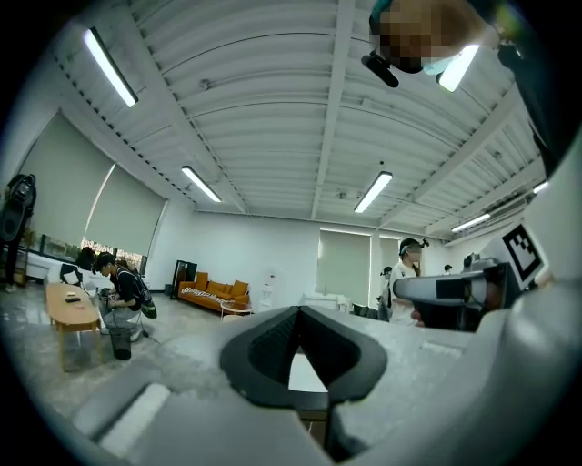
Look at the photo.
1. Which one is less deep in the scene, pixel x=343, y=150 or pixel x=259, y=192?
Pixel x=343, y=150.
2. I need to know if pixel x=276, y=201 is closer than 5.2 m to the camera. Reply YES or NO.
YES.
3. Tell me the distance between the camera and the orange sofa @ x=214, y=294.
2.74 m.
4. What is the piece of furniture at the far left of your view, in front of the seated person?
It is a light wooden table or bench.
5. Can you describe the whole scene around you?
I'm in a large, bright room with white walls, a ribbed white ceiling and long tube lights. Several people are around, including someone seated on the left and someone leaning in close at the top right. My dark gripper fingers are in the foreground, and there is furniture along the back of the room.
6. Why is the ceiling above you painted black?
It isn't black; the ceiling is white.
